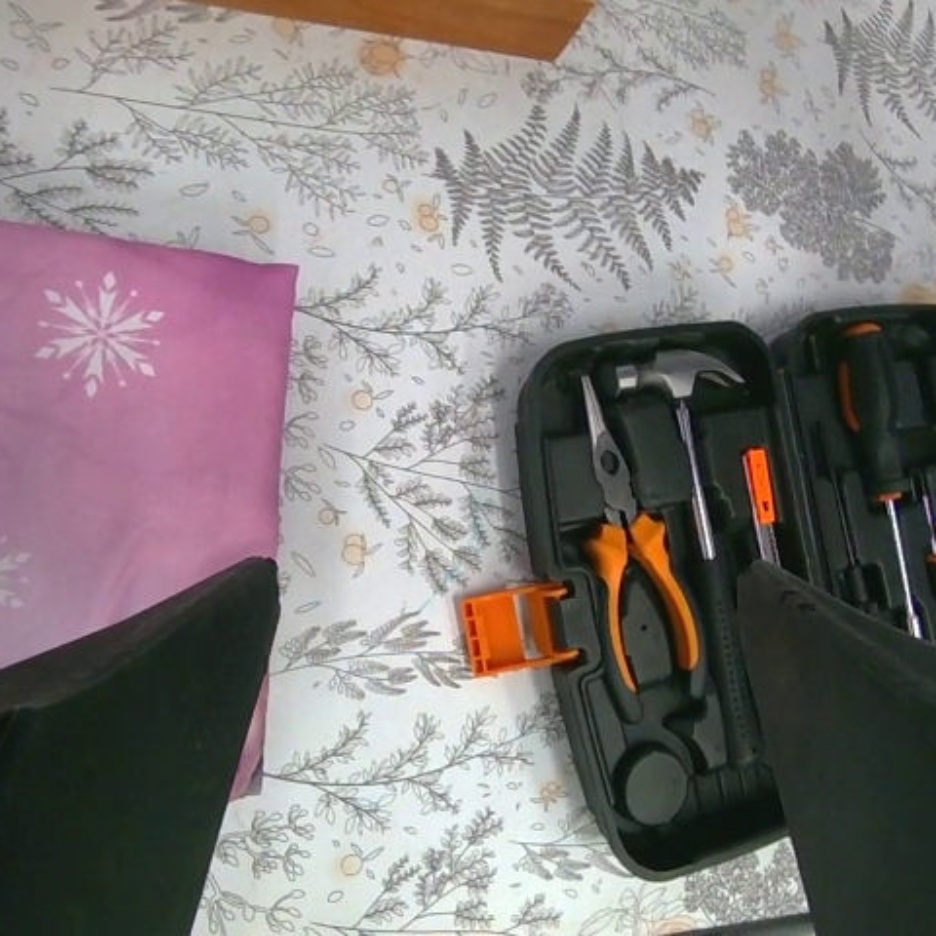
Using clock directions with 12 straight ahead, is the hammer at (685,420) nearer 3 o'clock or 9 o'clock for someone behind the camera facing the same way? 3 o'clock
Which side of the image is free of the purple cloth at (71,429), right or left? right
